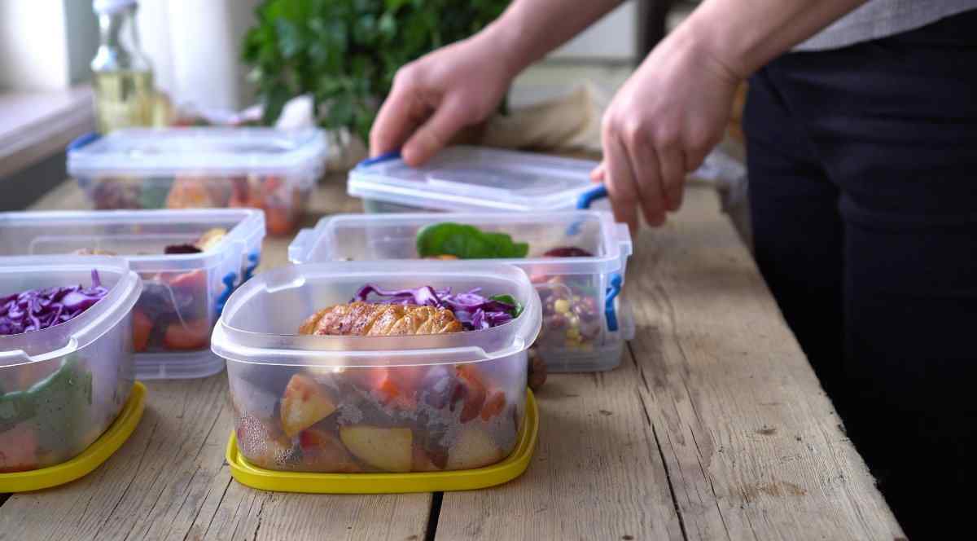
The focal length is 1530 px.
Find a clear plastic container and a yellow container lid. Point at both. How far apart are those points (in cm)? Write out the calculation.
Clear plastic container: pixel (555, 278), depth ≈ 92.4 cm
Yellow container lid: pixel (390, 481), depth ≈ 77.8 cm
Gap across the image ≈ 13.6 cm
Depth gap = 92.4 − 77.8 = 14.6 cm
Distance = √(gap across the image² + depth gap²) = √(13.6² + 14.6²) = 20.0 cm
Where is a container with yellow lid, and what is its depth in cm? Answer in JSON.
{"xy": [376, 379], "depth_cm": 75.9}
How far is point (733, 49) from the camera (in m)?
1.013
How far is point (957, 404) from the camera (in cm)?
105.3
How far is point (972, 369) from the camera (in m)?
1.044
